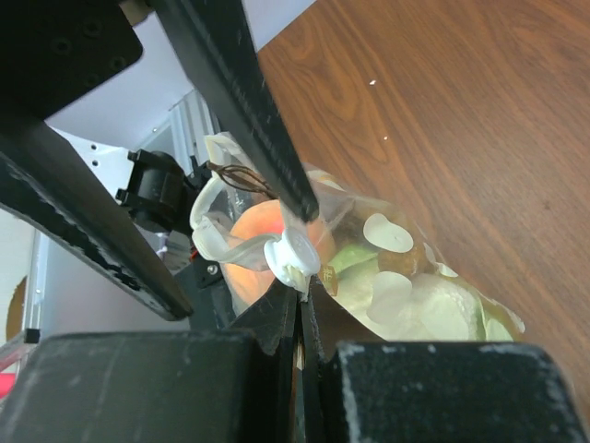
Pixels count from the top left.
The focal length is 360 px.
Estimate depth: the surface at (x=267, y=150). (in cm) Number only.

8.8

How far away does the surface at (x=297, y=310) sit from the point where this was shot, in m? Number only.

0.099

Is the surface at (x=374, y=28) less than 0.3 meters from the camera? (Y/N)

N

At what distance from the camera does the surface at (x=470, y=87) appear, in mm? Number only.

383

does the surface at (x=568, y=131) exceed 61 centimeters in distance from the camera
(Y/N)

N

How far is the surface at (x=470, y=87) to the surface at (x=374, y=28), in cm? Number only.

17.7

